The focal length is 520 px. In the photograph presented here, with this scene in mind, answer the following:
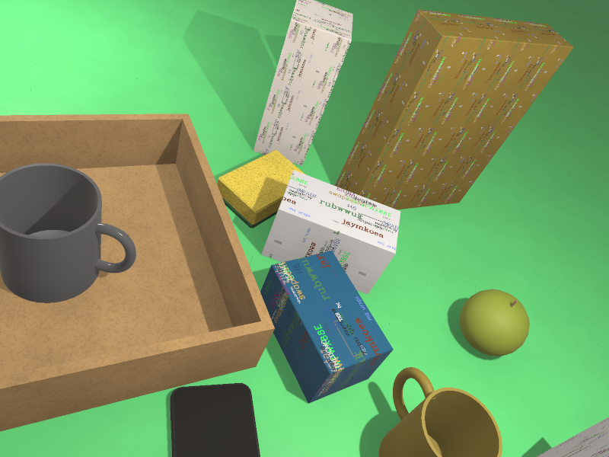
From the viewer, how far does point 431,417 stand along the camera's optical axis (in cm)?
49.7

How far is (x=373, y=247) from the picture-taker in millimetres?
563

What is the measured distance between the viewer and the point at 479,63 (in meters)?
0.564

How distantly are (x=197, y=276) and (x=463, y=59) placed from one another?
0.367 m

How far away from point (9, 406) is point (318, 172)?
1.569ft

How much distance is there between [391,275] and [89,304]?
0.352 meters

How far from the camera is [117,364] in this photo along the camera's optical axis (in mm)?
402

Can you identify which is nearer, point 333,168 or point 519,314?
point 519,314

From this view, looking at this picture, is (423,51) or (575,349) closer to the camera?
(423,51)

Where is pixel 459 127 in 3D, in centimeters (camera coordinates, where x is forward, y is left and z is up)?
(64.1, -19.1, 12.5)

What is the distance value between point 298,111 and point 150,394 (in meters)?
0.389

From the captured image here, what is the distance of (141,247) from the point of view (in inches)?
22.23

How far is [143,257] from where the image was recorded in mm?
558

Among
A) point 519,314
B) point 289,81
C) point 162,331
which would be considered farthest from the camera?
point 289,81

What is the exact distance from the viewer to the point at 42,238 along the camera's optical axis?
0.425m

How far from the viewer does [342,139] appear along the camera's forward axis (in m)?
0.813

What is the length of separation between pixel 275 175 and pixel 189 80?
0.249 m

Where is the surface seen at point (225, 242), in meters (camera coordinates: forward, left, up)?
(0.525, 0.080, -0.014)

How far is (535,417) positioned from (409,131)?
35.1 cm

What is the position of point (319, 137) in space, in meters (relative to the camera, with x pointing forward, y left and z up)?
(0.798, -0.023, 0.140)

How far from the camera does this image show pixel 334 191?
59.9 centimetres

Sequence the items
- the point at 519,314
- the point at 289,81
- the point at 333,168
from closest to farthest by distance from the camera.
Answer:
the point at 519,314
the point at 289,81
the point at 333,168

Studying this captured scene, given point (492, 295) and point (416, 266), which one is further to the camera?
point (416, 266)
